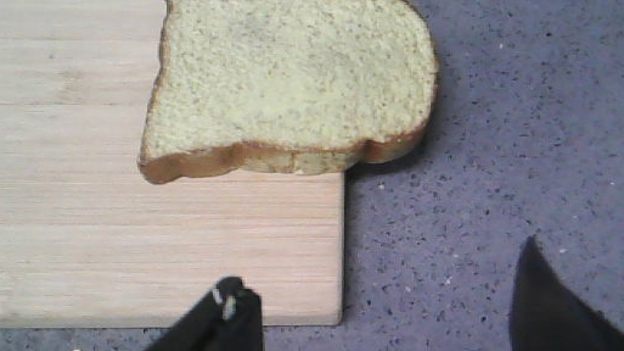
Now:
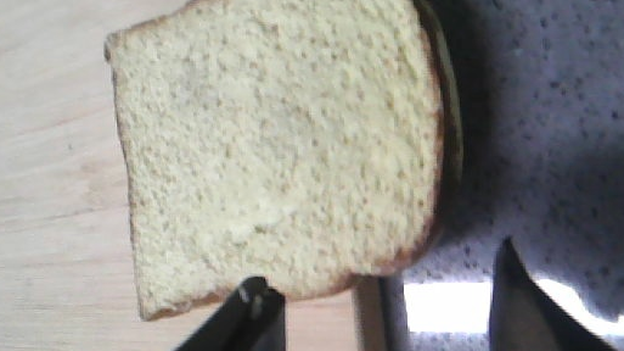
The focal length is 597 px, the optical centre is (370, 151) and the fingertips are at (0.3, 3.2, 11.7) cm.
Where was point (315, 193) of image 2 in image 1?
[347, 96]
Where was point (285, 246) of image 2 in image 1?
[315, 121]
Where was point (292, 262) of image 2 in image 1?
[320, 130]
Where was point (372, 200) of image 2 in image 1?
[388, 105]
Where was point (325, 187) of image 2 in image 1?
[355, 94]
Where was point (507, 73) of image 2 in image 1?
[448, 94]
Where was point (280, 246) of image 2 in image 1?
[311, 121]
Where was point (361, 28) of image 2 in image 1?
[393, 28]
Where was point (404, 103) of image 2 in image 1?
[415, 65]
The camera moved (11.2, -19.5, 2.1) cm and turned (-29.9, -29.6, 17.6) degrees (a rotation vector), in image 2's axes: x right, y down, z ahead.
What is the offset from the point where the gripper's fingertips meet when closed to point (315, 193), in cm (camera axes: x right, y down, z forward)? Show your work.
Same point in image 1: (347, 96)
Lens distortion: small
With the camera's turn undone = (347, 96) rotated by (29.9, 29.6, -17.6) degrees = (631, -352)
Disparity in y = -352 - 193 = -545 px
Pixels from centre = -352 - 151 = -503 px
Depth = (focal length * move down - pixels from centre * move ahead) / disparity = (597 * (-19.5) - (-503) * 2.1) / (-545) = (-11641.5 - (-1056.3)) / (-545) = -10585.2 / (-545) = 19.4 cm
Right of the camera = (x - centre x) * depth / focal length = (315 - 370) * 19.4 / 597 = -1.8 cm
Down from the camera = (y - centre y) * depth / focal length = (193 - 151) * 19.4 / 597 = 1.4 cm
From the fingertips = (right, down, depth) - fingertips = (-1.8, 1.4, 19.4) - (0.3, 3.2, 11.7) = (-2.1, -1.8, 7.7) cm
Between the fingers? no
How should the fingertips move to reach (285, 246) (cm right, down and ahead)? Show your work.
Same point in image 1: (315, 121)
Lens distortion: small
With the camera's turn undone = (315, 121) rotated by (29.9, 29.6, -17.6) degrees = (594, -290)
Disparity in y = -290 - 246 = -536 px
Pixels from centre = -290 - 151 = -441 px
Depth = (focal length * move down - pixels from centre * move ahead) / disparity = (597 * (-19.5) - (-441) * 2.1) / (-536) = (-11641.5 - (-926.1)) / (-536) = -10715.4 / (-536) = 20.0 cm
Right of the camera = (x - centre x) * depth / focal length = (285 - 370) * 20.0 / 597 = -2.8 cm
Down from the camera = (y - centre y) * depth / focal length = (246 - 151) * 20.0 / 597 = 3.2 cm
From the fingertips = (right, down, depth) - fingertips = (-2.8, 3.2, 20.0) - (0.3, 3.2, 11.7) = (-3.1, 0.0, 8.3) cm
Between the fingers? no
